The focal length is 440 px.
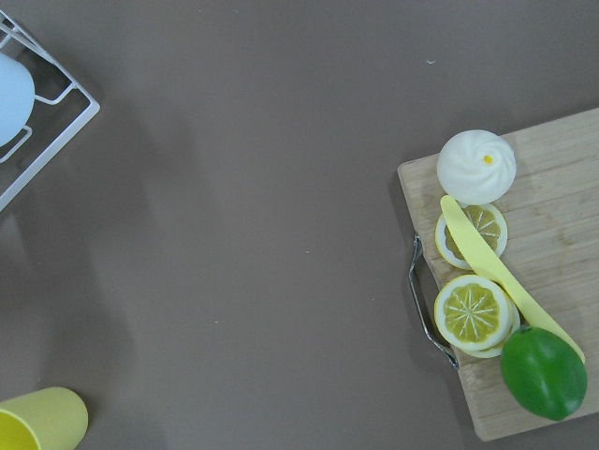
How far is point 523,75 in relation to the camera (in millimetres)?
386

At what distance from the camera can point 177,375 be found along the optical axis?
0.387 m

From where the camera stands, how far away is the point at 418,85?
0.390 m

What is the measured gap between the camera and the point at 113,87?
1.322ft

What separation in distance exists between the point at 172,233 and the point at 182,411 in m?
0.157

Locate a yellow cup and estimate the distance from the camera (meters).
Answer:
(42,423), 0.325 meters

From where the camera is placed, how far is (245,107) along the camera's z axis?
1.299 ft

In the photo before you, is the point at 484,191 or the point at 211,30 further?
the point at 211,30

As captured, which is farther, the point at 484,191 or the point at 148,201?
the point at 148,201

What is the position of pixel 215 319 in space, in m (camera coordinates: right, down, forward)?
(-0.075, 0.081, 0.388)

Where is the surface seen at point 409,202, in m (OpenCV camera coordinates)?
(0.094, -0.021, 0.374)

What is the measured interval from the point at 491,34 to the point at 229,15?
238mm

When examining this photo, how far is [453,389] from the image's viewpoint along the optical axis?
0.375 meters

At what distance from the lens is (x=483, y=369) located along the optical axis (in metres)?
0.359

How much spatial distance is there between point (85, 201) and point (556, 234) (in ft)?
1.357

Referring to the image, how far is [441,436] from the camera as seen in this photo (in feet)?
1.223

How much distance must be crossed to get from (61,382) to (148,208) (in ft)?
0.576

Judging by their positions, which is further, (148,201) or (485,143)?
(148,201)
